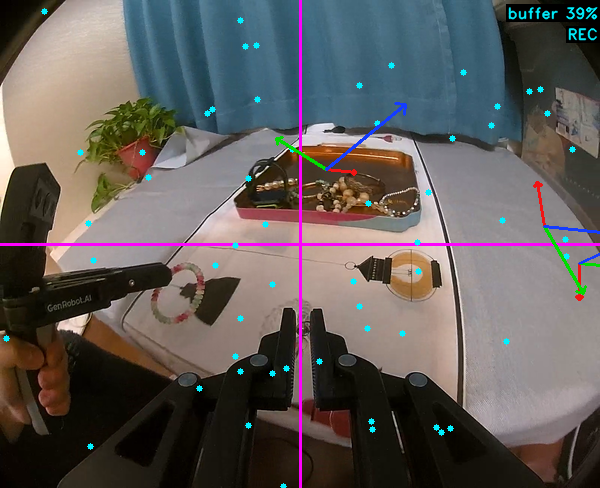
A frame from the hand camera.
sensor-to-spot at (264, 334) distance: 0.175 m
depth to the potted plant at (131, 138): 0.556 m
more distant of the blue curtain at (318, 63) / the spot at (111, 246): The blue curtain at (318, 63)
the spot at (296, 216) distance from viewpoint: 0.278 m
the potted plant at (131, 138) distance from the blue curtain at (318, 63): 0.651 m
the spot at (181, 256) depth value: 0.271 m
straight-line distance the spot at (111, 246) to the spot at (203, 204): 0.212 m
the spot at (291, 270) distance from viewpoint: 0.223 m
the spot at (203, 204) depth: 0.375 m
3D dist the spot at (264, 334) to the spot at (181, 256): 0.169 m
